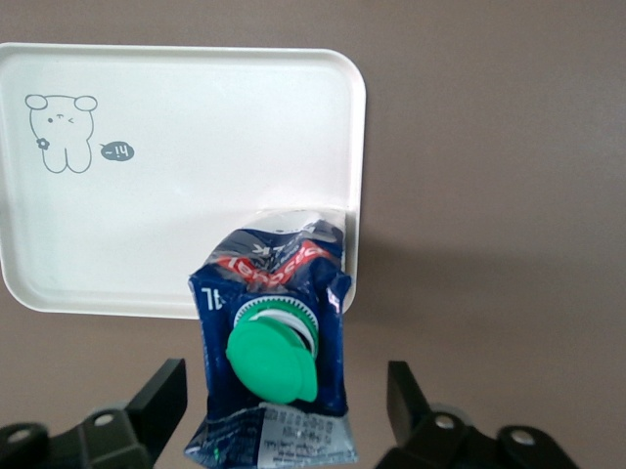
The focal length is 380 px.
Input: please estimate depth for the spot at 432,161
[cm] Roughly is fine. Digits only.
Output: 31
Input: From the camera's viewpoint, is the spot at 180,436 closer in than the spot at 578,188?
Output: no
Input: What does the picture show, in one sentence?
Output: It shows a blue package with a green cap partly over a white tray, with black gripper fingers on either side.
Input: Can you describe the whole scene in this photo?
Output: A white tray with rounded corners and a simple cartoon animal drawing lies on a plain brownish surface. A dark blue package with red and white lettering and a green cap overlaps the tray's lower right corner. Two black gripper fingers reach in from the bottom of the view.
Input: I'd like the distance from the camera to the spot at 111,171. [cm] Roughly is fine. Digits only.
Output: 32
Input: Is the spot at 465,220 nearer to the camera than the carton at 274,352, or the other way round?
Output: carton at 274,352
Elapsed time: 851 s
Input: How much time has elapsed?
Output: 851 s
